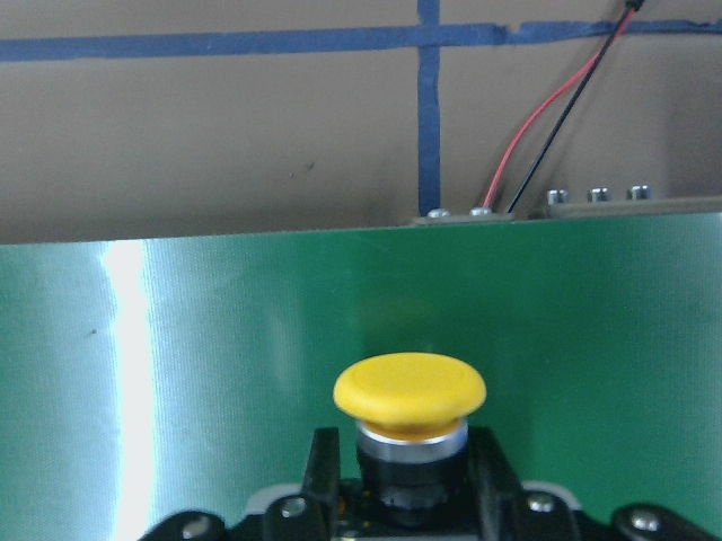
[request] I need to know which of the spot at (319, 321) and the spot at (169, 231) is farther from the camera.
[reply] The more distant is the spot at (169, 231).
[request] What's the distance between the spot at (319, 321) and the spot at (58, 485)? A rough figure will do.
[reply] Straight line: 11 centimeters.
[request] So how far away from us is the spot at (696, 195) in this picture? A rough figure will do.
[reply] The depth is 24 centimeters.
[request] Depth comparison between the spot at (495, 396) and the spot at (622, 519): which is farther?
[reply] That's the spot at (495, 396).
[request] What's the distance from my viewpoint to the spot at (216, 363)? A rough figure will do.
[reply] Approximately 18 centimeters.
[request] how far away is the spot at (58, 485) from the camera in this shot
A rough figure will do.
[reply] 19 centimeters from the camera.
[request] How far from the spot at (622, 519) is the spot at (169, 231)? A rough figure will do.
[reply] roughly 22 centimeters
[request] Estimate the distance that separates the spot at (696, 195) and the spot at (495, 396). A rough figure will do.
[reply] It comes to 15 centimeters.
